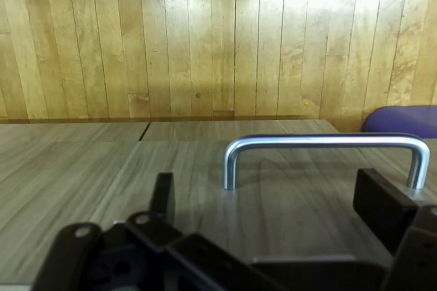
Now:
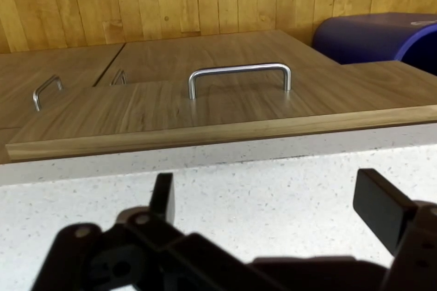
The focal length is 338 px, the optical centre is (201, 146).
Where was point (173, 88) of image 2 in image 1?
hidden
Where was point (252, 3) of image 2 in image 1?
[294, 85]
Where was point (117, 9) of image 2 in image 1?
[145, 83]
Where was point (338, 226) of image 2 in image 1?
out of view
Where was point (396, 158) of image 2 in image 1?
out of view
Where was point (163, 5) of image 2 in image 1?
[195, 81]
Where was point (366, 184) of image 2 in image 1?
on the gripper
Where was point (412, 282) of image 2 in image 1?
on the gripper
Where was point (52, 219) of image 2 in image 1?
out of view
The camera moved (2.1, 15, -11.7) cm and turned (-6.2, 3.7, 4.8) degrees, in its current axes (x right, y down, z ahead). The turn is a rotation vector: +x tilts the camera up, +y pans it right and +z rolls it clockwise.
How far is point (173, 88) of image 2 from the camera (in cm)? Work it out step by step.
Match in image 1: hidden, so can't triangulate
Depth by eye ≈ 39.6 cm
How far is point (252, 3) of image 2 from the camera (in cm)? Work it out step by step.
Match in image 1: (294, 85)
Lens distortion: small
Corrected for the turn = (294, 85) rotated by (6.2, -3.7, -4.8) degrees = (266, 41)
Parallax in y = 41 - 3 = 38 px
Pixels from centre = 41 - 146 = -105 px
Depth = (focal length * move down - pixels from centre * move ahead) / parallax = (338 * 15 - (-105) * (-11.7)) / 38 = (5070 - 1228.5) / 38 = 3841.5 / 38 = 101.1 cm
